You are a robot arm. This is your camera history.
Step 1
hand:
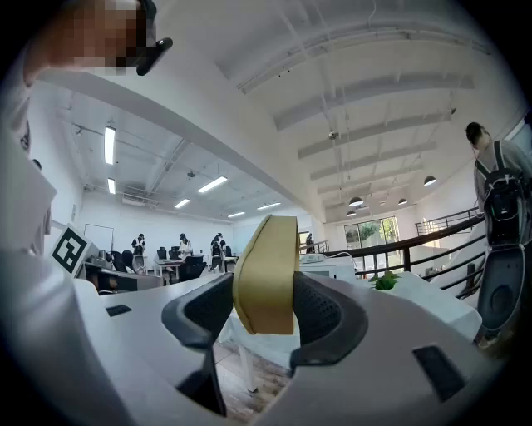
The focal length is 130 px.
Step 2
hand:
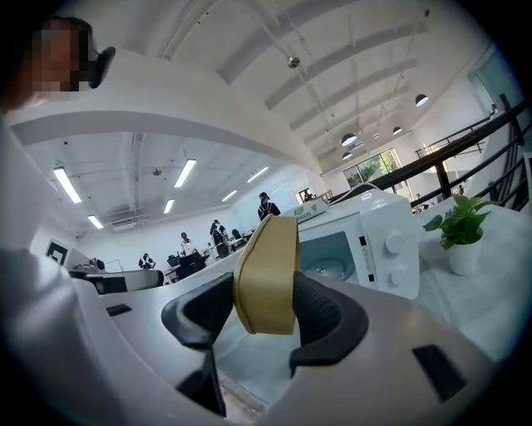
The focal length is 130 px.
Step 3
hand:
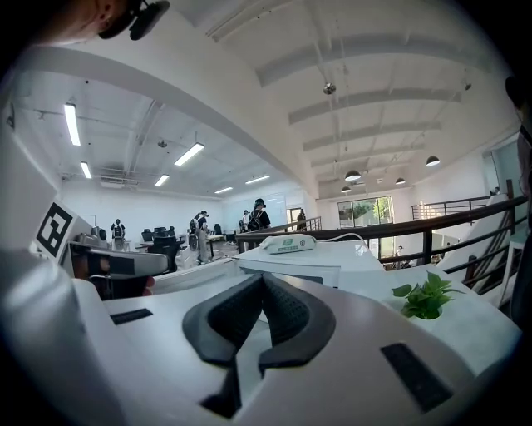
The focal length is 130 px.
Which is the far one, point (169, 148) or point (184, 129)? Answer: Point (169, 148)
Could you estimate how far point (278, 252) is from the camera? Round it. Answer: 0.4 metres
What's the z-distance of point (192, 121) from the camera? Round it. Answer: 2.5 metres
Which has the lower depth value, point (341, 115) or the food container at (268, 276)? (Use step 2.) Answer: The food container at (268, 276)
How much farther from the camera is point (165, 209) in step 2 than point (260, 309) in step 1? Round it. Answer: 4.0 metres
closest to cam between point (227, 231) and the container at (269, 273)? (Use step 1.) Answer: The container at (269, 273)
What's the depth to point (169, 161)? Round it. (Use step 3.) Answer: 3.8 metres
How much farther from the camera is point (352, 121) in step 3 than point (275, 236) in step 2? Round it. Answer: 2.6 metres
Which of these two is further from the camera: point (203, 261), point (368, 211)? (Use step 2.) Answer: Point (203, 261)
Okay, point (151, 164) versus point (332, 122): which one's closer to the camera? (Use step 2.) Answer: Point (151, 164)
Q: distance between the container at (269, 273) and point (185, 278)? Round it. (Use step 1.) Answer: 2.4 metres
